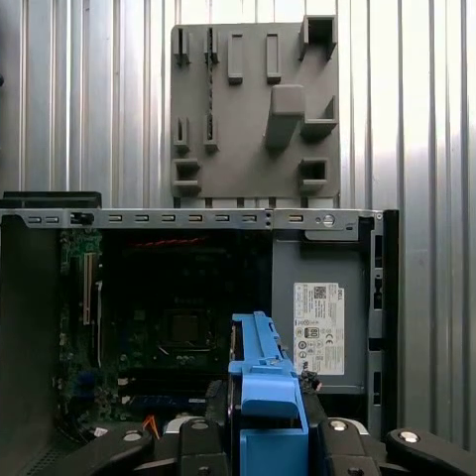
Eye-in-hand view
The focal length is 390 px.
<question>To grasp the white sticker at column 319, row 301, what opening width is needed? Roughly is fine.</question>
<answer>About 0.04 m</answer>
